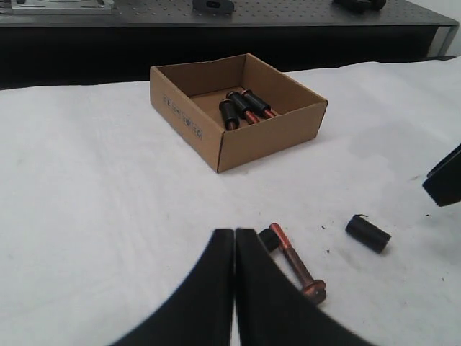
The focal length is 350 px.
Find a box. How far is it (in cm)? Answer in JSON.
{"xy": [242, 72], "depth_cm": 48.7}
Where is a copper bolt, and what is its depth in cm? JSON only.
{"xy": [312, 288], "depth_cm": 24.8}
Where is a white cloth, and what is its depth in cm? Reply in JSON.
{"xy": [112, 205], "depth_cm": 29.5}
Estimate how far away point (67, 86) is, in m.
0.434
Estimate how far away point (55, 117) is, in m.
0.380
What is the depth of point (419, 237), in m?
0.317
